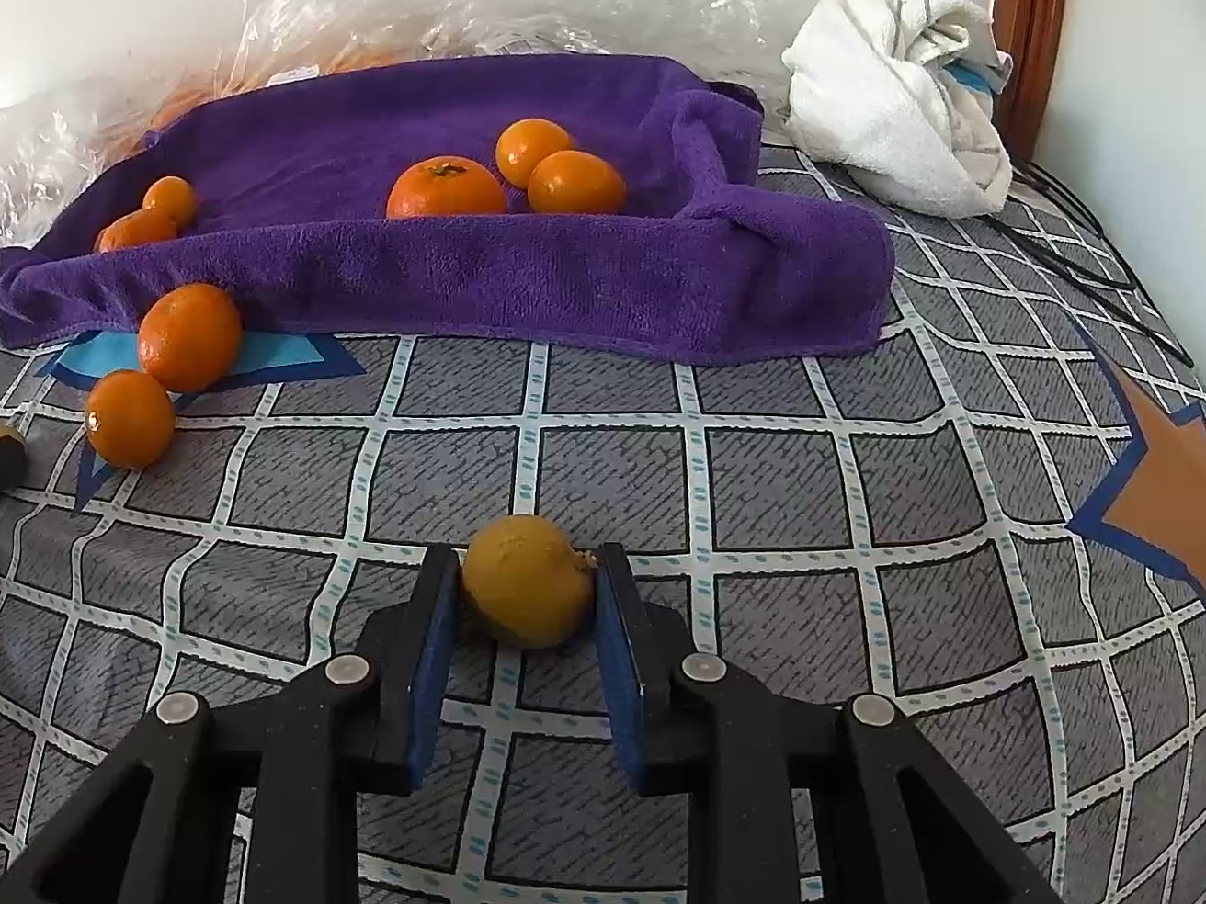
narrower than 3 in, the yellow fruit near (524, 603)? yes
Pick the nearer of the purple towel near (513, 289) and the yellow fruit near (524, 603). yellow fruit
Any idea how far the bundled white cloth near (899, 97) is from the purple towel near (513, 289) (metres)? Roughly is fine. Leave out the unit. 0.21
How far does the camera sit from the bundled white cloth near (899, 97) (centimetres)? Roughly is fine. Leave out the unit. 19
